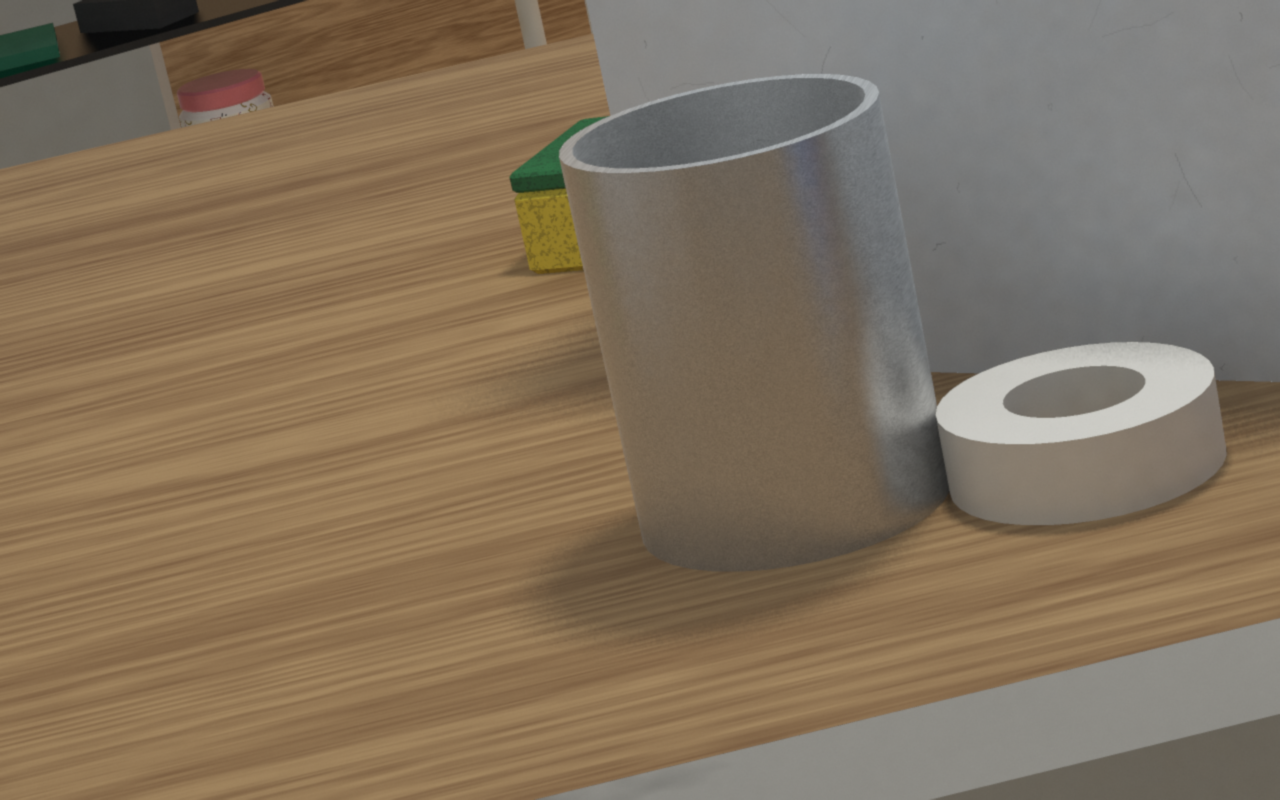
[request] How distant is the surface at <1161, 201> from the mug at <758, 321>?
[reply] approximately 12.0 cm
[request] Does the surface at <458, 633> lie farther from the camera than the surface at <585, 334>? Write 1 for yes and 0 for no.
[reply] 0
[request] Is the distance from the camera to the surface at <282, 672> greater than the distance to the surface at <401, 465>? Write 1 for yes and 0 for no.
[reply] 0
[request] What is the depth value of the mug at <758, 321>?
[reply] approximately 69.3 cm
